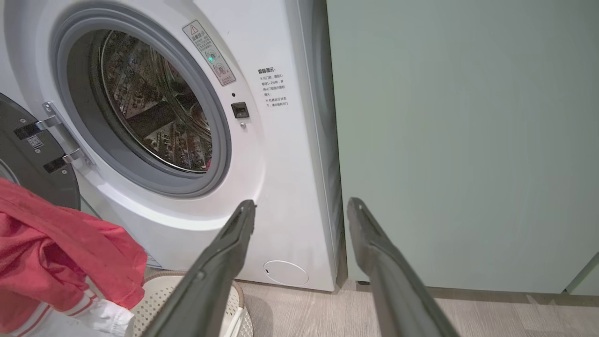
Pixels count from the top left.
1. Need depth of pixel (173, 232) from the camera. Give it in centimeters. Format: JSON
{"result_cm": 53.0}
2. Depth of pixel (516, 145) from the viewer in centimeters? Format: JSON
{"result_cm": 26.5}
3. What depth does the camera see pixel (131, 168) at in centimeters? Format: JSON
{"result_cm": 46.9}
